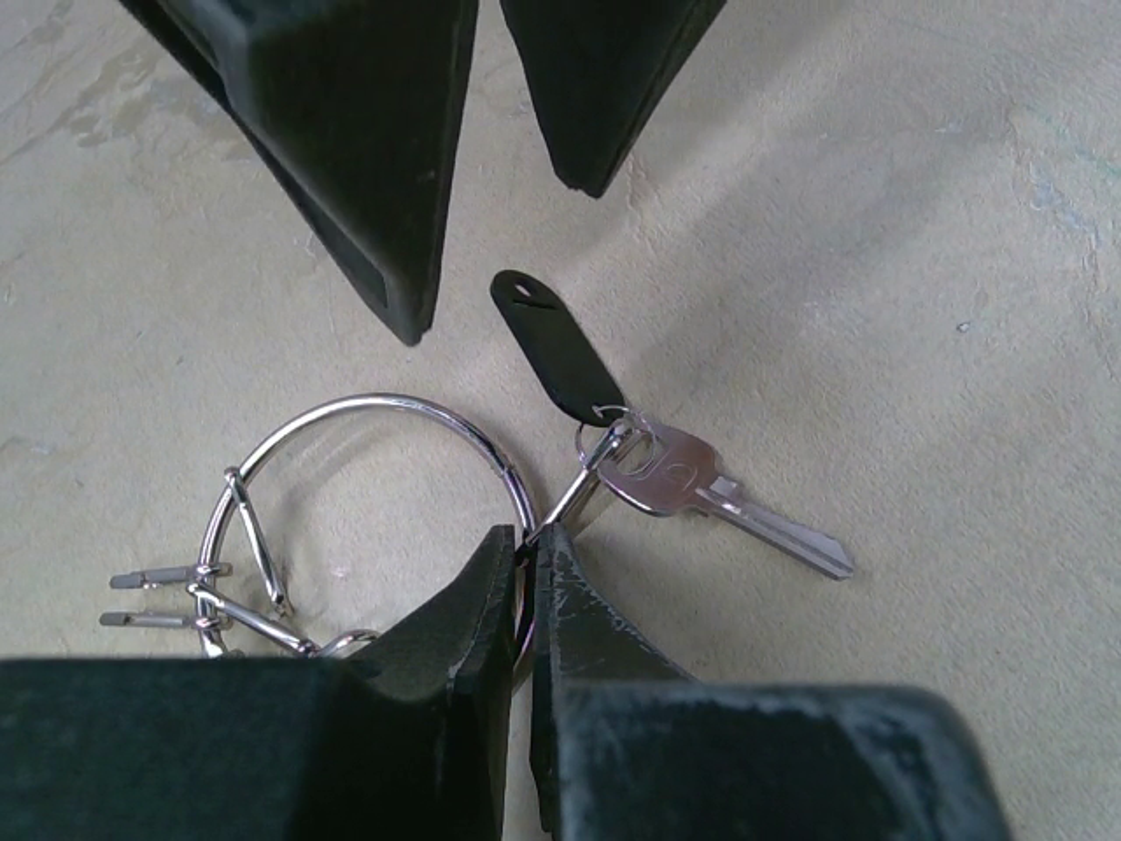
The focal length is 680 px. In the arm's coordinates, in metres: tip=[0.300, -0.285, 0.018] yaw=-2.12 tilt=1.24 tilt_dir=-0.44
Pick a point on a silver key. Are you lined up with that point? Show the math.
Silver key: at (701, 491)
Where the gripper would land if lowered straight down: (542, 547)
Offset right in the image ≈ 0.037 m
Offset up in the image ≈ 0.009 m
Image right, in the arm's axes = (cos(yaw), sin(yaw)) = (cos(-2.12), sin(-2.12)) = (-0.522, -0.853)
Image up, in the arm's axes = (-sin(yaw), cos(yaw)) = (0.853, -0.522)
Move = offset right · image right + offset up · image up = 0.037 · (-0.522, -0.853) + 0.009 · (0.853, -0.522) = (-0.012, -0.036) m
New position = tip + move = (0.300, -0.285) + (-0.012, -0.036) = (0.288, -0.321) m
Distance to move = √((-0.012)² + (-0.036)²) = 0.038 m
Lined up (within 0.02 m)? 0.038 ≥ 0.02, so no
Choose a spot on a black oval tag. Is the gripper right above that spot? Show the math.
Black oval tag: at (557, 351)
Where the gripper would land if lowered straight down: (542, 547)
Offset right in the image ≈ 0.005 m
Offset up in the image ≈ 0.047 m
Image right, in the arm's axes = (cos(yaw), sin(yaw)) = (cos(-2.12), sin(-2.12)) = (-0.522, -0.853)
Image up, in the arm's axes = (-sin(yaw), cos(yaw)) = (0.853, -0.522)
Move = offset right · image right + offset up · image up = 0.005 · (-0.522, -0.853) + 0.047 · (0.853, -0.522) = (0.037, -0.029) m
New position = tip + move = (0.300, -0.285) + (0.037, -0.029) = (0.337, -0.314) m
Distance to move = √(0.037² + (-0.029)²) = 0.047 m
Lined up (within 0.02 m)? 0.047 ≥ 0.02, so no
